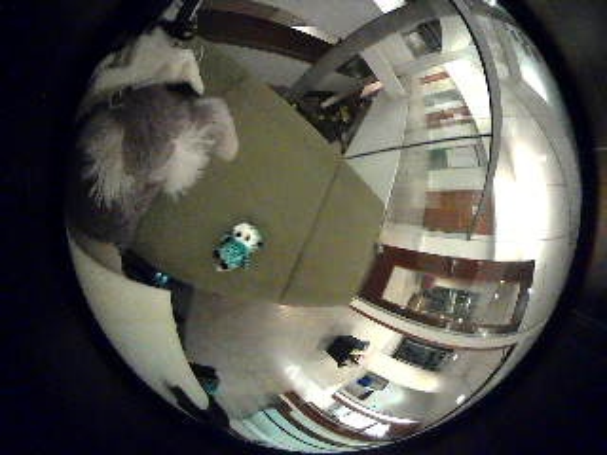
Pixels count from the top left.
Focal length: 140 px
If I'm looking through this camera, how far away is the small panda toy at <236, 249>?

33.9 cm

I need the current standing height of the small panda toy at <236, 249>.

9.3 cm

